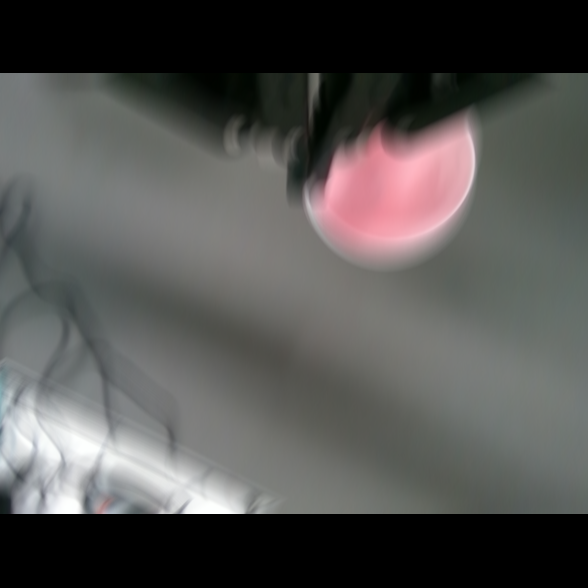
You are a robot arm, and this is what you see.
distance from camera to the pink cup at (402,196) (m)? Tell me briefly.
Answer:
Looks like 0.197 m.
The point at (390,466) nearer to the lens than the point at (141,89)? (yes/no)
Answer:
No.
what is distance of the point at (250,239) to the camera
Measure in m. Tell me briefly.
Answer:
Maybe 0.500 m.
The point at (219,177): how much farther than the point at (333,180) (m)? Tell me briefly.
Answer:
Approximately 0.283 m.
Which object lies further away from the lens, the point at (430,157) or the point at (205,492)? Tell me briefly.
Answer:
The point at (205,492).
